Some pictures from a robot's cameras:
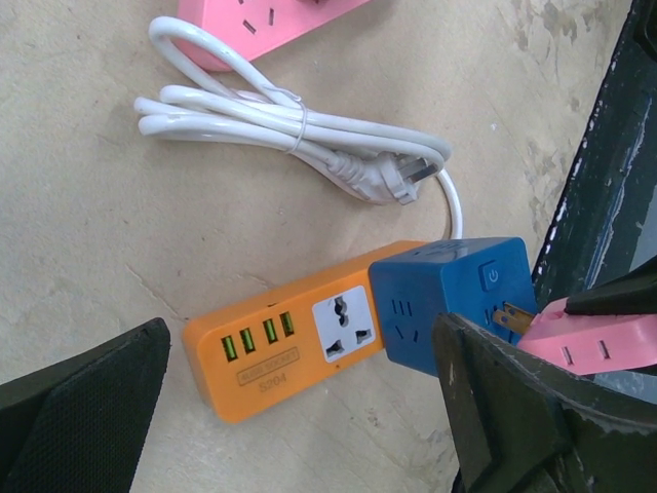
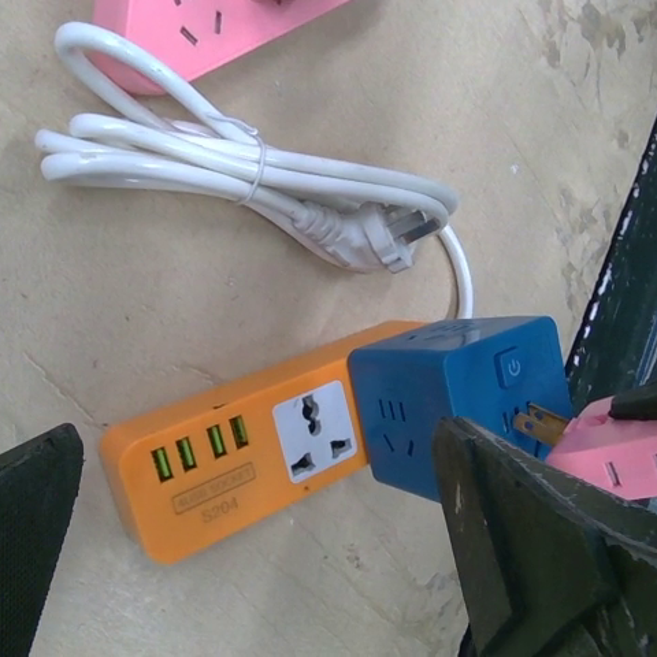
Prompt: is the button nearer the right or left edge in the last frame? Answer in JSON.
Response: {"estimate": "right"}

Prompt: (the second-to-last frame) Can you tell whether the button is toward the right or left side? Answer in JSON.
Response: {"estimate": "right"}

